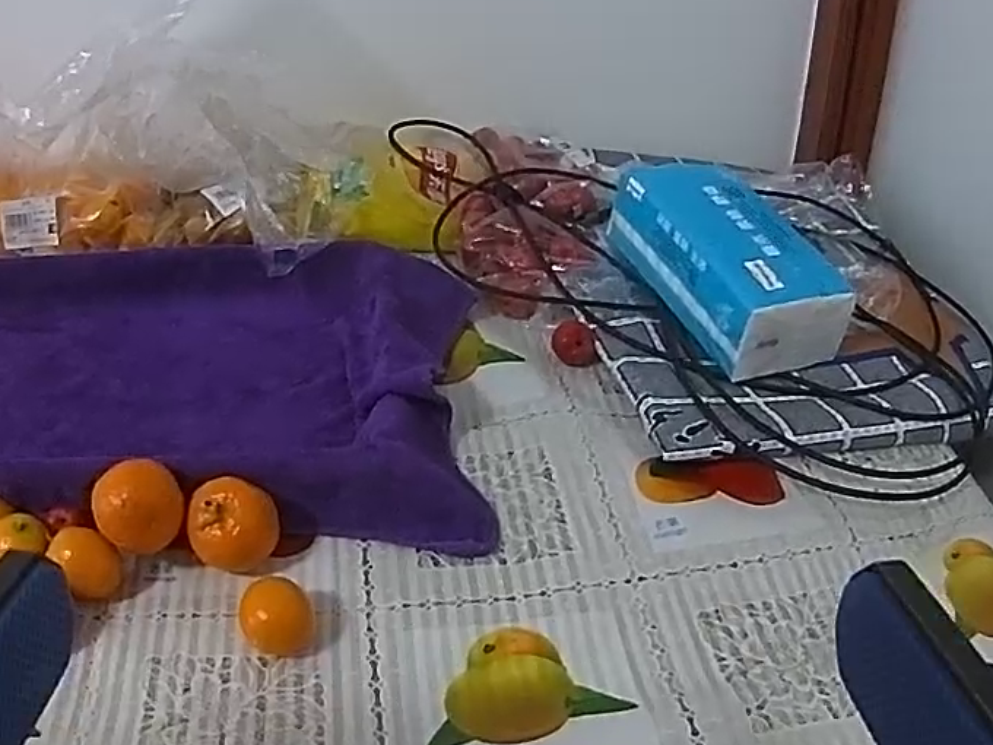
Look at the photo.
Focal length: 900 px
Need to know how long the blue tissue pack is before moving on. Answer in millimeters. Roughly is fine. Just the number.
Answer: 176
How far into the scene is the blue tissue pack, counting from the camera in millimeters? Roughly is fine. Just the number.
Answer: 481
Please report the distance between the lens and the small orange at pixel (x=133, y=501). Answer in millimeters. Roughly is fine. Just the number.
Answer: 374
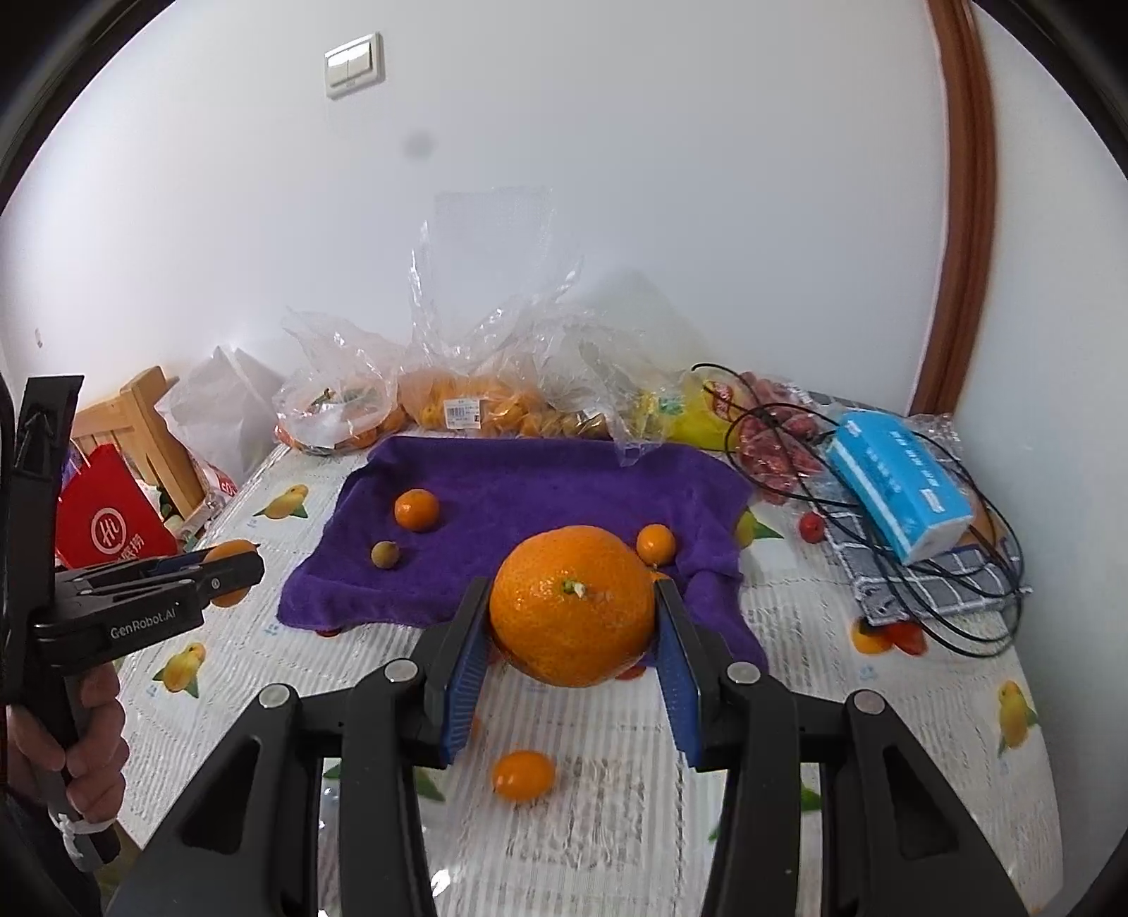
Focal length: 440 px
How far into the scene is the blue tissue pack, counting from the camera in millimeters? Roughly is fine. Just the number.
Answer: 285
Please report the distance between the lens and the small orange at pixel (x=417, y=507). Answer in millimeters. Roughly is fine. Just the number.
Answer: 378
